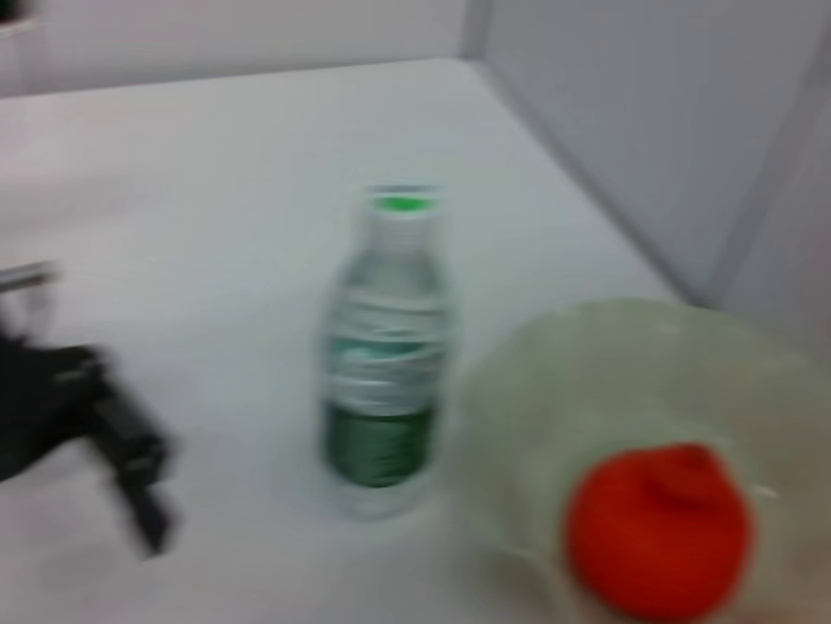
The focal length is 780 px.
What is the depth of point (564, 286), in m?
0.546
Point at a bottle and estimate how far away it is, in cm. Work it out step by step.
Pixel: (387, 332)
Opposite edges: (325, 347), (447, 356)
Size in the image = √((447 − 325)² + (356 − 347)²) = 122 px
True size ≈ 5.2 cm
Distance from the camera = focal length × true size ÷ size in the image = 780 × 5.2 ÷ 122 = 33.2 cm
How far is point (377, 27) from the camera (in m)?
0.748
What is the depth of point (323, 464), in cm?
39.3
